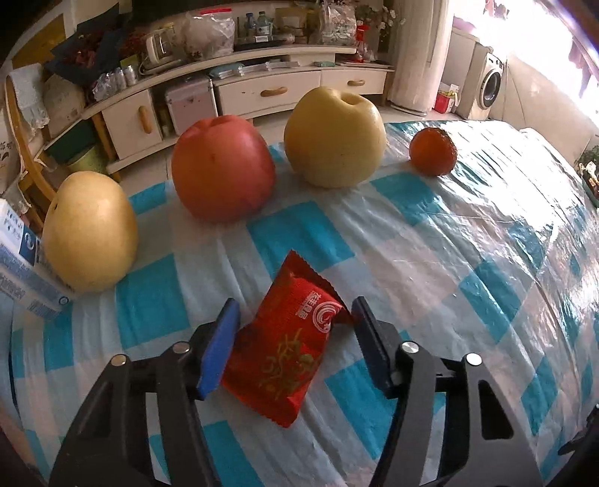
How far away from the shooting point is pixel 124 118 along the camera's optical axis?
0.685 m

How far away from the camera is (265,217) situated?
0.534 feet

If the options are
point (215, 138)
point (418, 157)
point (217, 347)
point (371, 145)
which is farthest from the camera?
point (418, 157)

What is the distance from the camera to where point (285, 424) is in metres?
0.084

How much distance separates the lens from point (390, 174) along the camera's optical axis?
19.5cm

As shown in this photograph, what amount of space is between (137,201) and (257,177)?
12.9 cm

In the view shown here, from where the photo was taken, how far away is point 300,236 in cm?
15.3

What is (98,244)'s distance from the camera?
0.097 m

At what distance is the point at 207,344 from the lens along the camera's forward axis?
0.077m

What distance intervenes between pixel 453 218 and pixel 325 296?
144 mm

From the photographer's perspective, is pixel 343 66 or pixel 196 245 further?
pixel 343 66

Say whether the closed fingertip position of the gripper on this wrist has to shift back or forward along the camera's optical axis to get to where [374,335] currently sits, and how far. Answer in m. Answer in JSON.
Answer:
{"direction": "back", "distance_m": 0.048}

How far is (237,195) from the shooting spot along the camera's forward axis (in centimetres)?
13.7

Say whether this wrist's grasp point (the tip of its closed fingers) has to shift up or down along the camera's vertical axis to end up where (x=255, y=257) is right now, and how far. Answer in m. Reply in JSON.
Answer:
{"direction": "up", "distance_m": 0.027}

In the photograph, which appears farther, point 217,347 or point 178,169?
point 178,169

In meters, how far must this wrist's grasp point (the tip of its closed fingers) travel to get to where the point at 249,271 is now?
0.034

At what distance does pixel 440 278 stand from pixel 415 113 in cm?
169.3

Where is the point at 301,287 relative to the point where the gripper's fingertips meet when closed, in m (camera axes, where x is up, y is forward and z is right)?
(0.014, -0.018, 0.003)

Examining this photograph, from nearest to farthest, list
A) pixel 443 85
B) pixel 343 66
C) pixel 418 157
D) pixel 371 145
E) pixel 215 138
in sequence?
pixel 215 138, pixel 371 145, pixel 418 157, pixel 343 66, pixel 443 85

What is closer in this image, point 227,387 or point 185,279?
point 227,387

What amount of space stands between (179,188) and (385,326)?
0.471 ft

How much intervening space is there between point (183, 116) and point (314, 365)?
42.78 inches

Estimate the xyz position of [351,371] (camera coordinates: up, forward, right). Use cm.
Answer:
(-6.6, 10.4, 2.9)

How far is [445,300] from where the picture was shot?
125 mm

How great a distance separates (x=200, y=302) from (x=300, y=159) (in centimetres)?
11.8

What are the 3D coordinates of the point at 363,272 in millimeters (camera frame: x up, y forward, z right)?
(-17, 138, 42)

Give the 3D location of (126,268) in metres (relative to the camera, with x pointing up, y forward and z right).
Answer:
(-0.016, 0.127, -0.117)
